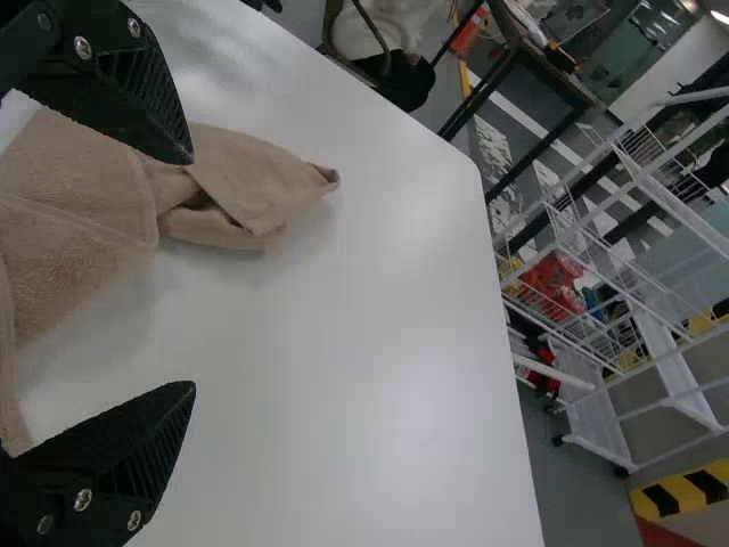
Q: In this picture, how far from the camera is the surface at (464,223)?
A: Depth: 69.8 cm.
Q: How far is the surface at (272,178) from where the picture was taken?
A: Estimated at 43.3 cm.
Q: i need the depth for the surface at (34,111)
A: 36.9 cm or so.
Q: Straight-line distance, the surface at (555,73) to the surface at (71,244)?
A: About 161.9 cm, straight-line.
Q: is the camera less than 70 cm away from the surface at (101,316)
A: Yes
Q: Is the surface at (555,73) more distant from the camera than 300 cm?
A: No
